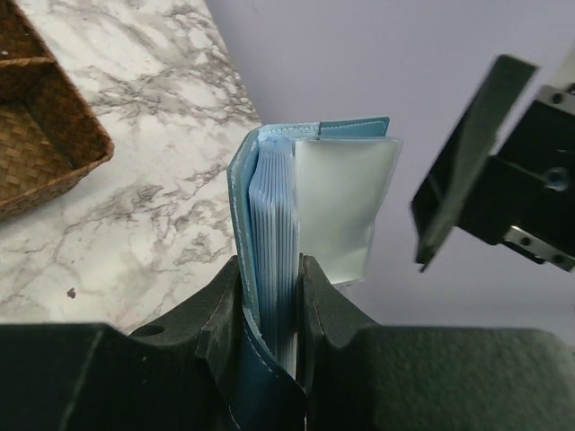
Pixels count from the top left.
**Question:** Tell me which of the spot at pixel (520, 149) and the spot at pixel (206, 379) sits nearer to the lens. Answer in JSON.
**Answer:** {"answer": "spot at pixel (206, 379)"}

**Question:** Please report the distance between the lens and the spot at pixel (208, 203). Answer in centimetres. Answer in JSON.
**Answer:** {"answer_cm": 50.9}

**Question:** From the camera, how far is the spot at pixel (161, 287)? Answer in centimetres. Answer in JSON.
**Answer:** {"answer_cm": 40.6}

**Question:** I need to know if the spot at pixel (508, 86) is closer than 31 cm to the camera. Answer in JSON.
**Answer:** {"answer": true}

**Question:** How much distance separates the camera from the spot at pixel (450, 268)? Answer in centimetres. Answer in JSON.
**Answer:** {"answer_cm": 65.2}

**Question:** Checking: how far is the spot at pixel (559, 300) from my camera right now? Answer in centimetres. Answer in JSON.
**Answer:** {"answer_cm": 58.5}

